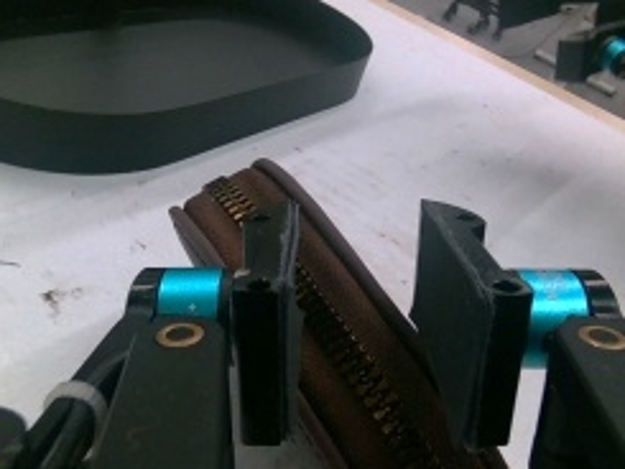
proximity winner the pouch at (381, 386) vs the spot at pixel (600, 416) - the spot at pixel (600, 416)
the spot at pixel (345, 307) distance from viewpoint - 4.8 in
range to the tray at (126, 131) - 9.3 in
